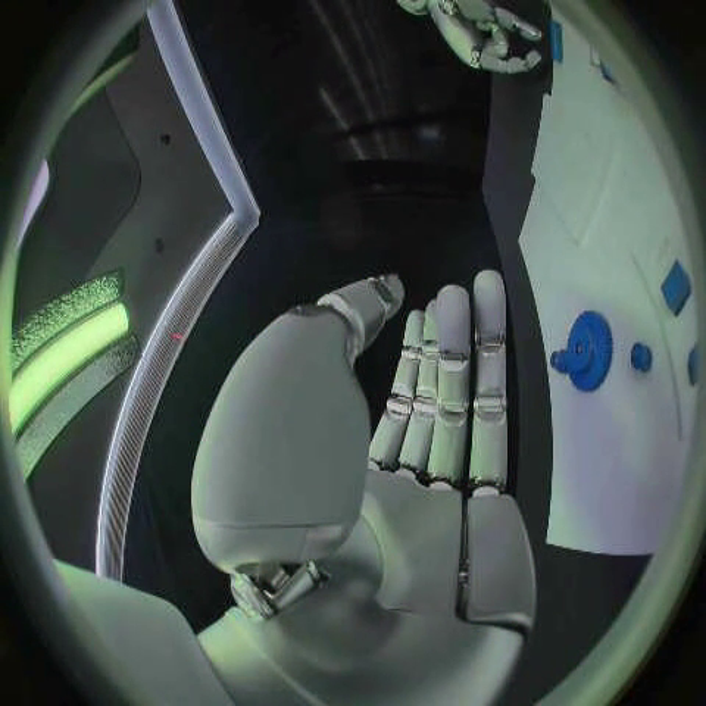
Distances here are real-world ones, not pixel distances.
Between the spot at (233, 236) and the spot at (178, 290), the distance is 21.7 inches.
In this photo, of the spot at (233, 236) and the spot at (178, 290), the one closer to the camera is the spot at (178, 290).
